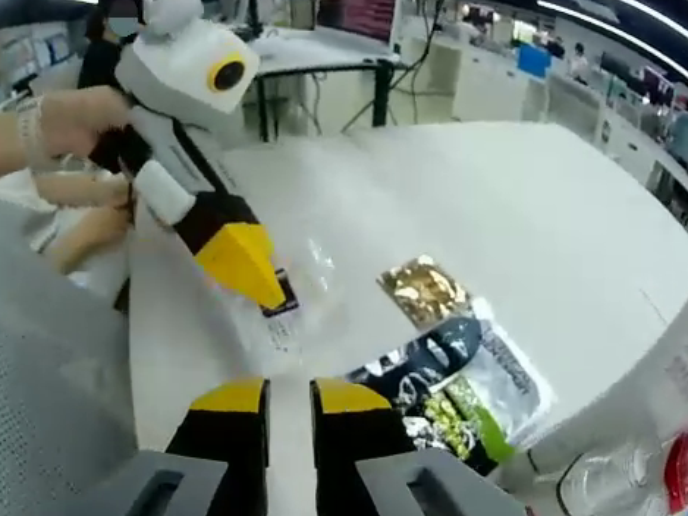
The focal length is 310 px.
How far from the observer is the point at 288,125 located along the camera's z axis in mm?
1942

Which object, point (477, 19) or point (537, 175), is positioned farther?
point (477, 19)

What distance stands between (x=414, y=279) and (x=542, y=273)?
157 mm

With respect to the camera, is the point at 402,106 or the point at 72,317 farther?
the point at 402,106

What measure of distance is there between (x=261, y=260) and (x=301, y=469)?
12.8cm

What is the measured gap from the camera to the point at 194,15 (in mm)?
122

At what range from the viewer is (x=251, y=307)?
0.530ft

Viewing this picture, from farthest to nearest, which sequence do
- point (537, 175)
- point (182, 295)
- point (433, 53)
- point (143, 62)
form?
point (433, 53) > point (537, 175) > point (182, 295) > point (143, 62)

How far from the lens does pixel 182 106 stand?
146 millimetres

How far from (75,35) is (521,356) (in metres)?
5.215

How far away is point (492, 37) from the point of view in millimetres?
2905

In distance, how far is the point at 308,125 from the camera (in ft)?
6.343

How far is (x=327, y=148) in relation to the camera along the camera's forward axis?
0.446 metres

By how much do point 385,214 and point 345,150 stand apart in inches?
6.40

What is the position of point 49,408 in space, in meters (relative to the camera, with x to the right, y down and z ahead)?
(-0.166, 0.095, 0.104)

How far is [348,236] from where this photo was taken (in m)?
0.306

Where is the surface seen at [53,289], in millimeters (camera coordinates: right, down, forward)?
(-202, 26, 147)

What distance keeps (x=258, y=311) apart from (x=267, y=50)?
1.651 feet

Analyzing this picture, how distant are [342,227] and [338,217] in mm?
17

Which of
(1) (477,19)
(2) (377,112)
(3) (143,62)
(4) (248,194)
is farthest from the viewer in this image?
(1) (477,19)

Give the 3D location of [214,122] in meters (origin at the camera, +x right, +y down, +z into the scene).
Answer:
(-0.085, -0.093, 0.183)

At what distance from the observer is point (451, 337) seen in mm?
228

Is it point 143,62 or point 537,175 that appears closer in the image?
point 143,62
